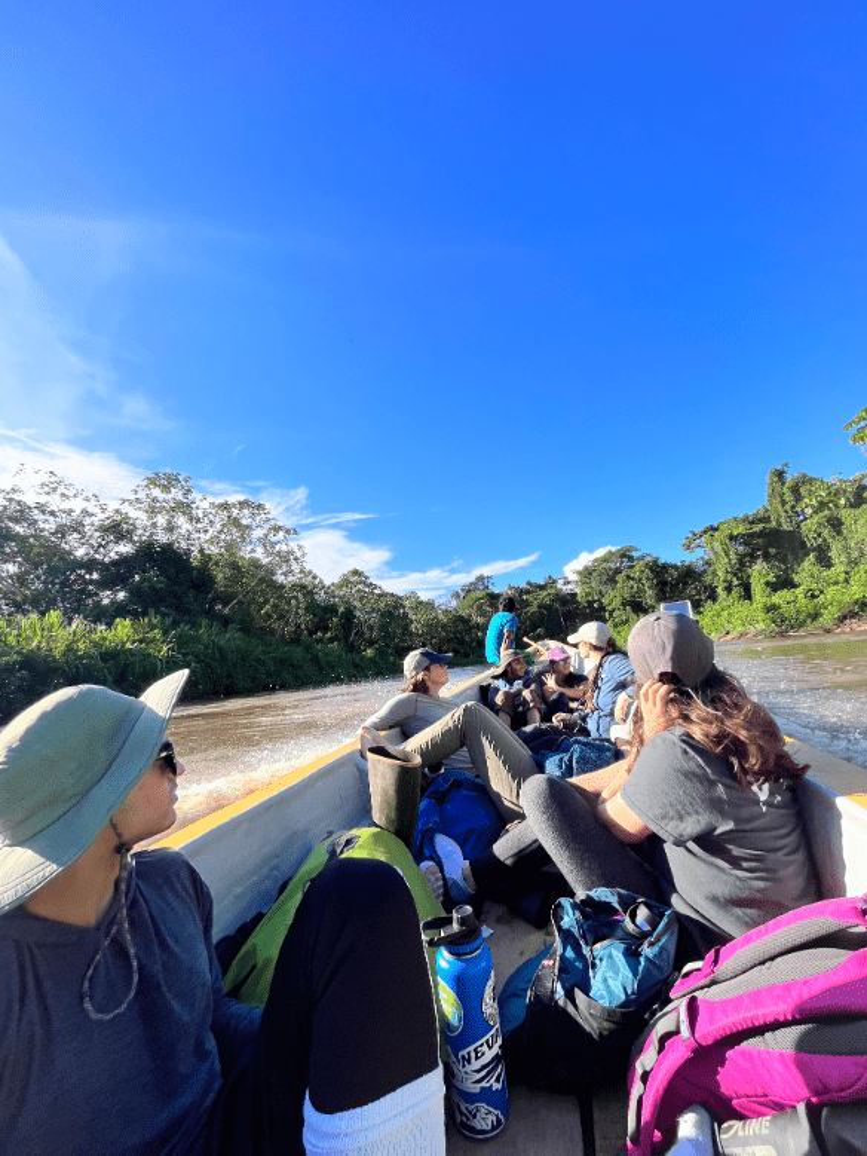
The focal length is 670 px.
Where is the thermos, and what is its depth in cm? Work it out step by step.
Location: (469, 1023)
Endpoints: (455, 910), (487, 1138)
Size in pixels = √((487 − 455)² + (1138 − 910)²) = 230 px
Actual size ≈ 27.4 cm
Depth = focal length × actual size / size in pixels = 670 × 27.4 / 230 = 79.8 cm
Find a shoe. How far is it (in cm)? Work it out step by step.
Location: (452, 868)
Endpoints: (441, 835), (462, 902)
Size in pixels = √((462 − 441)² + (902 − 835)²) = 70 px
Actual size ≈ 13.9 cm
Depth = focal length × actual size / size in pixels = 670 × 13.9 / 70 = 133.0 cm
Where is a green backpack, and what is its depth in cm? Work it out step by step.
Location: (285, 907)
Endpoints: (223, 979), (406, 847)
Size in pixels = √((406 − 223)² + (979 − 847)²) = 226 px
Actual size ≈ 34.1 cm
Depth = focal length × actual size / size in pixels = 670 × 34.1 / 226 = 101.1 cm
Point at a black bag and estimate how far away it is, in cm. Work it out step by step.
Location: (588, 991)
Endpoints: (527, 1085), (646, 899)
Size in pixels = √((646 − 527)² + (1085 − 899)²) = 221 px
Actual size ≈ 27.7 cm
Depth = focal length × actual size / size in pixels = 670 × 27.7 / 221 = 84.0 cm
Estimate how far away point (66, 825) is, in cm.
54.9
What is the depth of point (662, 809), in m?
0.857
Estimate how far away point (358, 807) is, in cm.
166.4
